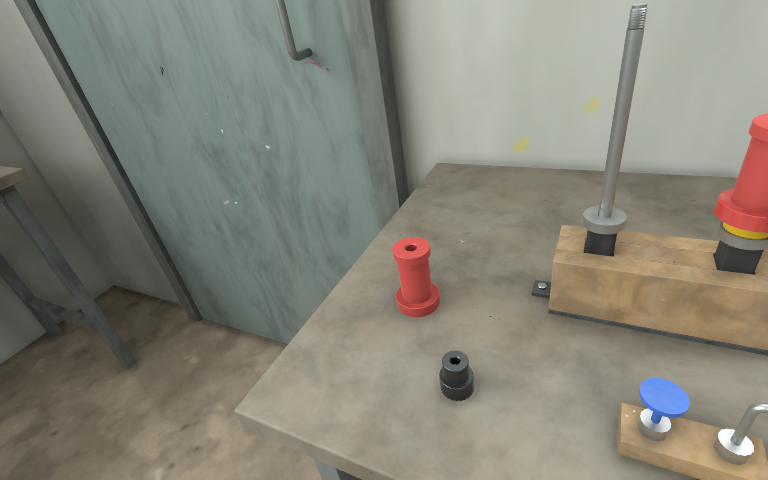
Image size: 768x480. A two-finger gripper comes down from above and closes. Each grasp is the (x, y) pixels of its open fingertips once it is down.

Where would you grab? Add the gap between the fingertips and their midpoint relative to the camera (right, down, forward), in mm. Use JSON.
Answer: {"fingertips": [[428, 383], [485, 382]], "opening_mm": 53, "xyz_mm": [68, 134, 389]}

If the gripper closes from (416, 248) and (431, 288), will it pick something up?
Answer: Yes

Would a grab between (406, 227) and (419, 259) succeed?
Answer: No

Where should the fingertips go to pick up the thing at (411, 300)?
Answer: [[386, 274], [440, 267]]

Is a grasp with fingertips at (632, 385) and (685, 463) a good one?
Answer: Yes

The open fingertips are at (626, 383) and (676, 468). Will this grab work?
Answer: Yes

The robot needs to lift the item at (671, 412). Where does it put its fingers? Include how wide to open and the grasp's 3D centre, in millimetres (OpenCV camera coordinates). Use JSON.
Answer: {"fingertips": [[617, 403], [696, 439]], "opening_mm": 52, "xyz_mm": [204, 136, 312]}

